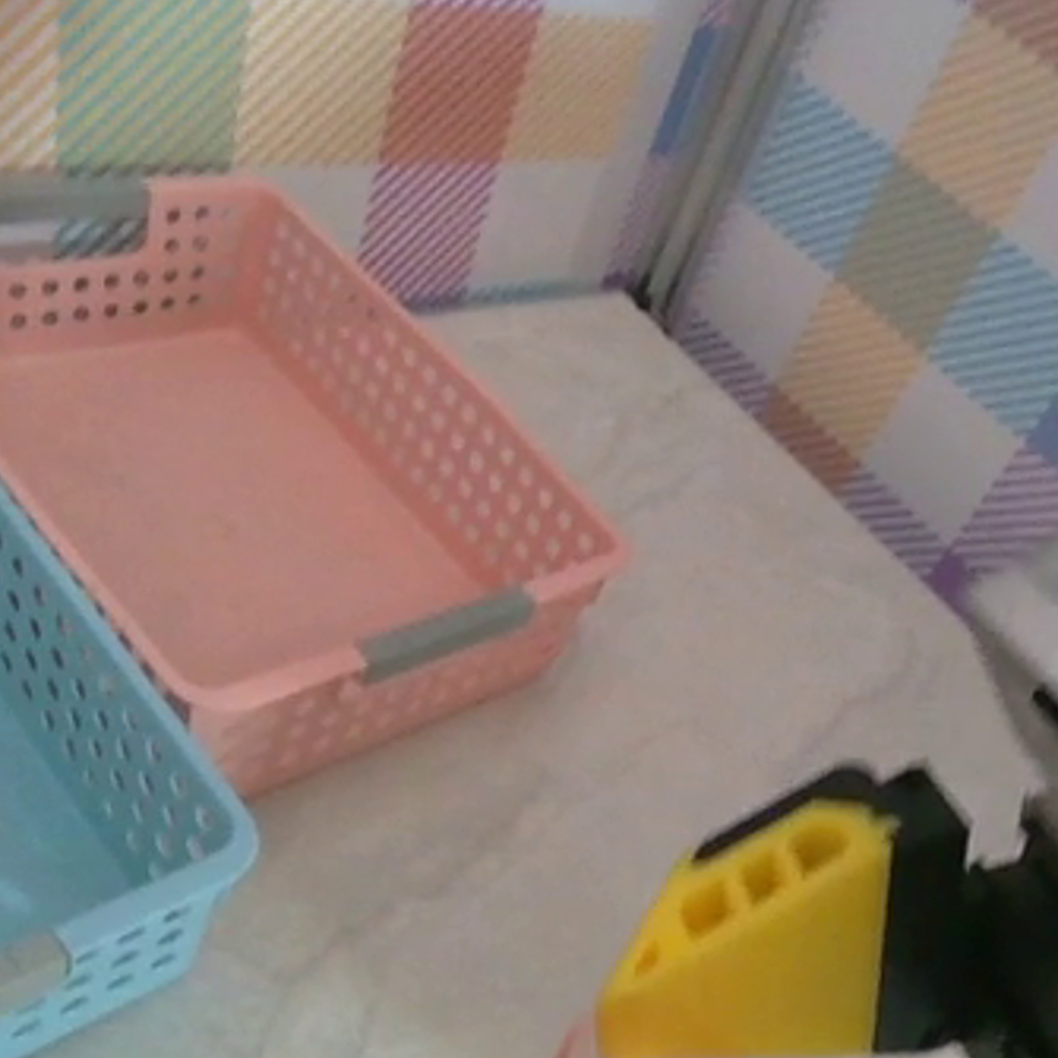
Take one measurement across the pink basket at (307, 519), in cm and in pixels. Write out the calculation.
Actual span: about 30.0 cm
Opposite edges: (51, 180), (461, 706)
Span in the image = sqrt((461 - 51)^2 + (706 - 180)^2) = 667 px
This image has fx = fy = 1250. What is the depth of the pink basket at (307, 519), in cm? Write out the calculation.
Distance = focal length * actual span / span in the image = 1250 * 30.0 / 667 = 56.2 cm
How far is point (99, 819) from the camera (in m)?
0.43
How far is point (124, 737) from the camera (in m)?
0.40
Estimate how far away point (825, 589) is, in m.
0.71
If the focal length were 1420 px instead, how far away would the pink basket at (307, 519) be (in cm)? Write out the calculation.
Distance = focal length * actual span / span in the image = 1420 * 30.0 / 667 = 63.9 cm
